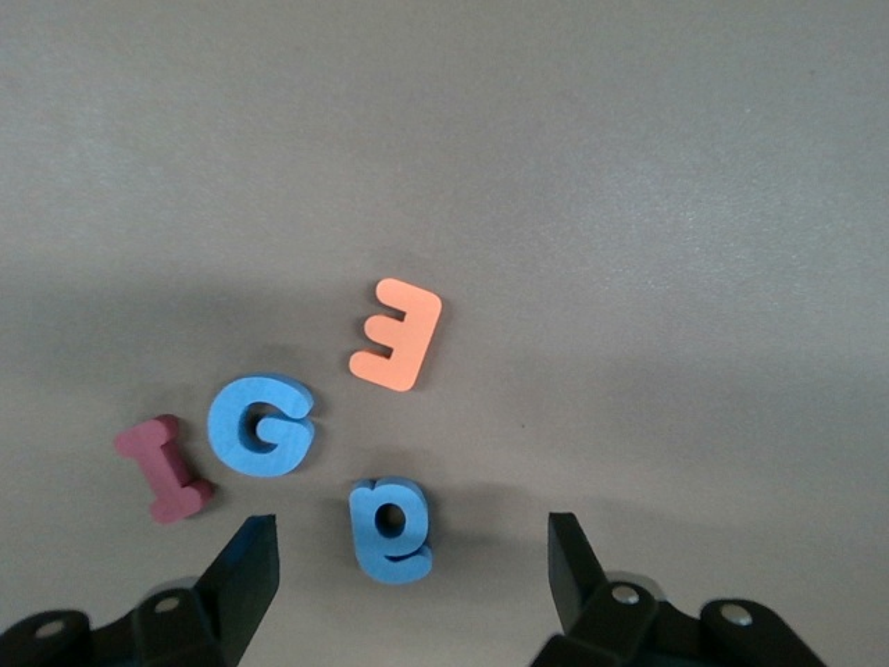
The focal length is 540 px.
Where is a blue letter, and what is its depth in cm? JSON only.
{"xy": [261, 425], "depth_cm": 16.4}
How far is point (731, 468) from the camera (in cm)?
17.6
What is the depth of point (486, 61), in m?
0.161
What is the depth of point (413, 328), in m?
0.161
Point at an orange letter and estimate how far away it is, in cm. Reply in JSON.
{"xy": [397, 334], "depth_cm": 16.1}
